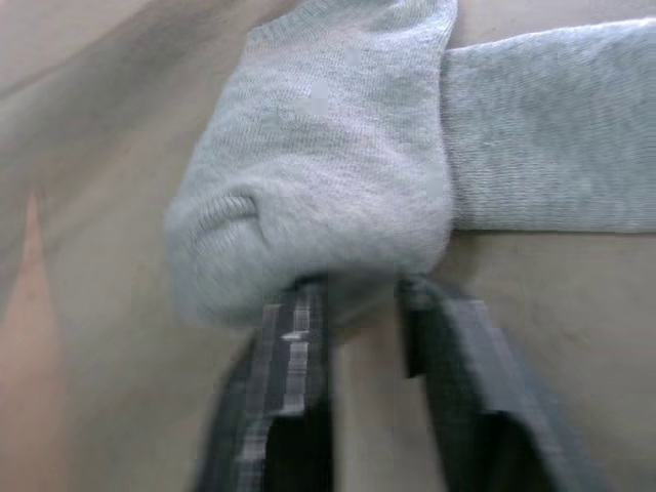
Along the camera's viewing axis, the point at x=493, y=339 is 6.7 cm out.
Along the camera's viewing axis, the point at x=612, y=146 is 11.1 cm out.
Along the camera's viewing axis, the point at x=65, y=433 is 12.5 cm out.
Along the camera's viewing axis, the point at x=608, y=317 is 9.8 cm out.
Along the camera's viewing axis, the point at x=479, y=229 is 11.3 cm out.
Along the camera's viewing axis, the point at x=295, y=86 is 13.6 cm out.
